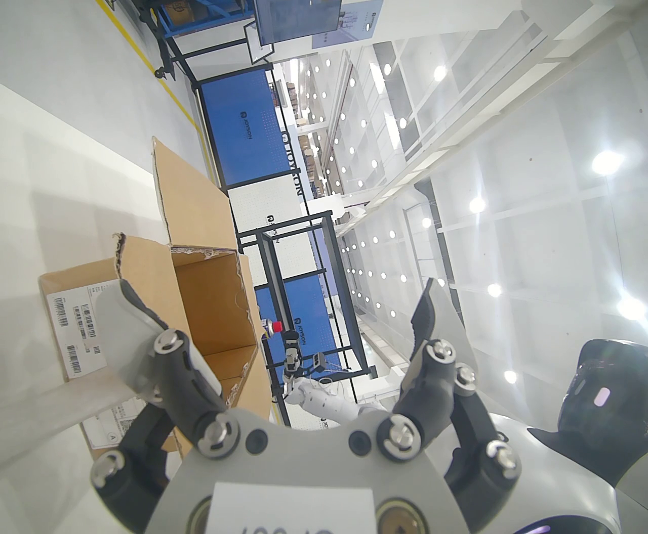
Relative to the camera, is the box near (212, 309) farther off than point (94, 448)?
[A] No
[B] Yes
[B] Yes

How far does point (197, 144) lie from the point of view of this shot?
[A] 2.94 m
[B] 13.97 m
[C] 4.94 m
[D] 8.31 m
[A] 2.94 m

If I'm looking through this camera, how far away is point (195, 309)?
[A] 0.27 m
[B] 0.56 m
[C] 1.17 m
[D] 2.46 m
[B] 0.56 m

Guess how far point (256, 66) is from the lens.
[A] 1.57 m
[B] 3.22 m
[B] 3.22 m

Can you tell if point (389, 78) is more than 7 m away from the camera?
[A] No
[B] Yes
[A] No

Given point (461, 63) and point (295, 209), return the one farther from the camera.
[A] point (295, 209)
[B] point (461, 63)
[B] point (461, 63)

